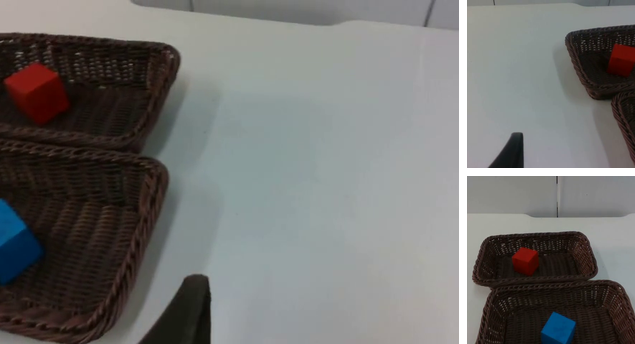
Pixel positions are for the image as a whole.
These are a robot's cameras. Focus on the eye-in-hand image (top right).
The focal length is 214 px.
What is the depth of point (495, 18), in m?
0.686
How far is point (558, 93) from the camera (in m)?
0.489
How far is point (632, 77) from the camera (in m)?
0.497
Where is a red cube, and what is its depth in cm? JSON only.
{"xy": [622, 59], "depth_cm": 46.1}
